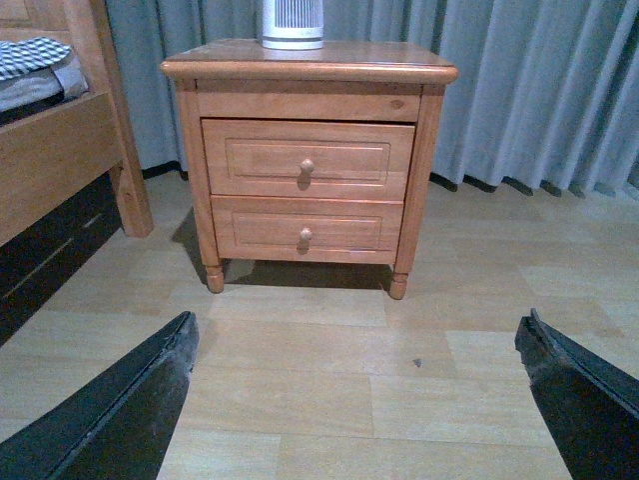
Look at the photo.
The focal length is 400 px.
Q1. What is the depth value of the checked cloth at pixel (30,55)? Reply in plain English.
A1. I'd say 705 mm.

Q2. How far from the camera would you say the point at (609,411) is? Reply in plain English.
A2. Depth: 73 mm.

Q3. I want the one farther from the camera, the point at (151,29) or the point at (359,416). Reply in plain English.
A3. The point at (151,29) is further away.

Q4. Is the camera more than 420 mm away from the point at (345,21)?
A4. Yep

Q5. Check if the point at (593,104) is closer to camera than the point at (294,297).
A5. Nope

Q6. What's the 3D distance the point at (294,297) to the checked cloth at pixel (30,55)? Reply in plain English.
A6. ~675 mm

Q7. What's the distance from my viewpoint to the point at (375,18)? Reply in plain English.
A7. The point at (375,18) sits about 1023 mm away.

